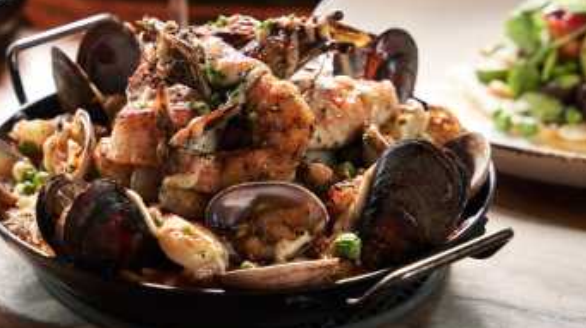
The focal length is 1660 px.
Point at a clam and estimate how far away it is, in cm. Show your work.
Pixel: (289, 275)
Opposite edges: (219, 280), (351, 268)
Size in the image = √((351 − 219)² + (280 − 268)²) = 133 px
Physical size ≈ 5.5 cm
Depth = focal length × physical size / size in the image = 1660 × 5.5 / 133 = 68.6 cm
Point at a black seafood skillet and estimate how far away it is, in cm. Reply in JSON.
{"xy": [222, 303], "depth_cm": 69.8}
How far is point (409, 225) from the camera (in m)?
0.716
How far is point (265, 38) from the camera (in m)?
0.765
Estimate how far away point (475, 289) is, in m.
0.798
